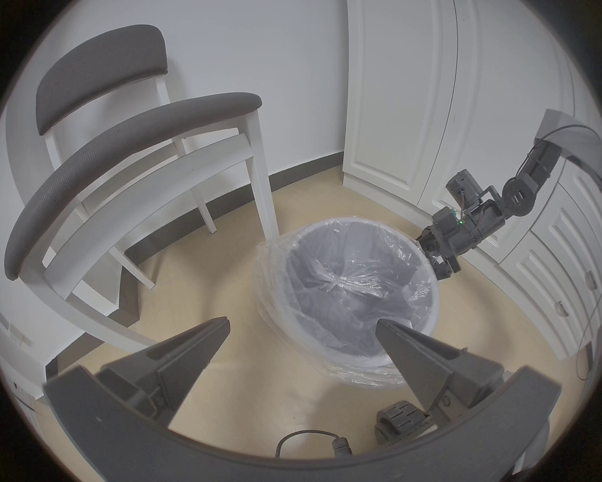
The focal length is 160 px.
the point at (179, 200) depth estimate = 54.4 cm
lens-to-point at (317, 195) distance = 79.6 cm
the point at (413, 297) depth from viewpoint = 19.8 cm
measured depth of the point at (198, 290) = 45.4 cm
